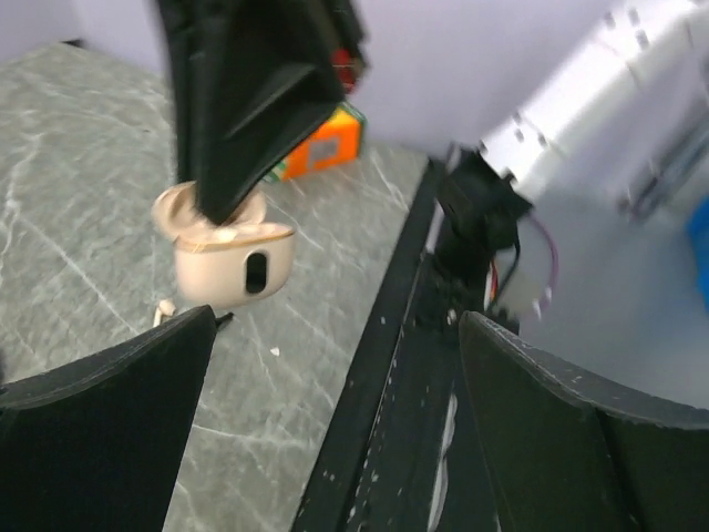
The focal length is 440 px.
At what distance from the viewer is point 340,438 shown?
0.378 metres

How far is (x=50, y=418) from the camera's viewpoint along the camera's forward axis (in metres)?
0.070

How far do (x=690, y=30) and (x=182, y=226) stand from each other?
16.06 inches

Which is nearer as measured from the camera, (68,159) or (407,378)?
(407,378)

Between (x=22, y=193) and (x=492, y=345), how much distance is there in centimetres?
59.5

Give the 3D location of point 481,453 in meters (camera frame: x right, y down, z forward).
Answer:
(0.113, 0.163, 0.381)

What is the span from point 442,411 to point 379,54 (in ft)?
1.741

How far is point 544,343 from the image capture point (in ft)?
1.571

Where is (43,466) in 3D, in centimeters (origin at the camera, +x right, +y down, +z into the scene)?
(-4.9, 3.1, 6.8)

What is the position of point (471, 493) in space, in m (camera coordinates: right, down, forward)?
(0.098, 0.186, 0.357)

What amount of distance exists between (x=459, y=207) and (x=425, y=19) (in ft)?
1.120

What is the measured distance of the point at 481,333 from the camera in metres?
0.124

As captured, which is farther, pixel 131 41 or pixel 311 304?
pixel 131 41

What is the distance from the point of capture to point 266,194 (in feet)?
1.889

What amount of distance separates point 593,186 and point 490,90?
236mm

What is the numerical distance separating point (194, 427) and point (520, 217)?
0.357m

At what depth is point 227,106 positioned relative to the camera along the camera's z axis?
6.69 inches

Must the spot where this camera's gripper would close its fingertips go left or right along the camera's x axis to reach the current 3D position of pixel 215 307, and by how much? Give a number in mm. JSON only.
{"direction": "left", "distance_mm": 48}

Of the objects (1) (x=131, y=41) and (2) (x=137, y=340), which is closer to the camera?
(2) (x=137, y=340)

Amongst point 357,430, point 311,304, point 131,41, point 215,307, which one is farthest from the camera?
point 131,41

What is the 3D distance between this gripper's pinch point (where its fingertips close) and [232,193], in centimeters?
7.6

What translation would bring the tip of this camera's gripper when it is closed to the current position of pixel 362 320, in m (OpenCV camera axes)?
(0.016, 0.038, 0.314)

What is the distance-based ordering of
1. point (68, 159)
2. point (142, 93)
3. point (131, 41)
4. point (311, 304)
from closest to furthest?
1. point (311, 304)
2. point (68, 159)
3. point (142, 93)
4. point (131, 41)

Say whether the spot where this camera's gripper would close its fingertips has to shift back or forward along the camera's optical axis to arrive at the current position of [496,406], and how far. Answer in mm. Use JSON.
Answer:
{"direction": "back", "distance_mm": 40}

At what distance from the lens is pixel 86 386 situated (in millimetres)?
81

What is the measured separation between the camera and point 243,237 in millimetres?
171

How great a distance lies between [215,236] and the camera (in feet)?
0.554
